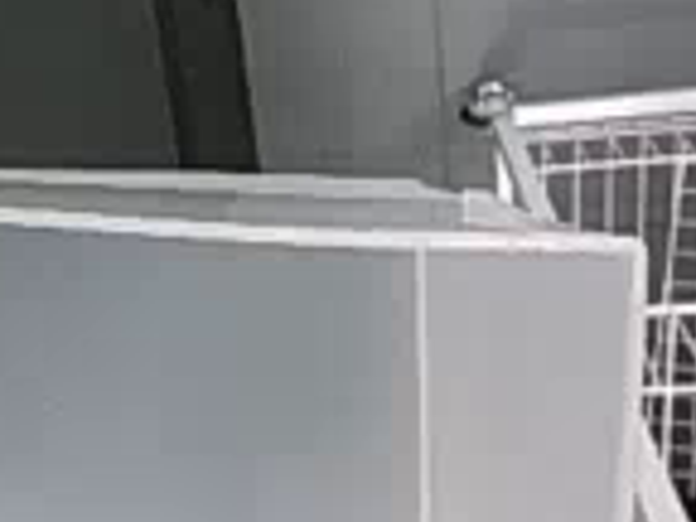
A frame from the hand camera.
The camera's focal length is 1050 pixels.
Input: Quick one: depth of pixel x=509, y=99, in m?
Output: 0.924 m
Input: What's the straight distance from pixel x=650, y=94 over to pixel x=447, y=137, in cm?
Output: 17.1 cm
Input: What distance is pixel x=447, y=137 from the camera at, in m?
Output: 0.994 m
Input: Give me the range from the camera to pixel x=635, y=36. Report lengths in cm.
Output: 95.2 cm
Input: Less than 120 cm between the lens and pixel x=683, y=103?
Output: Yes
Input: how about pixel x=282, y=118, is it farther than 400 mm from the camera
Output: Yes
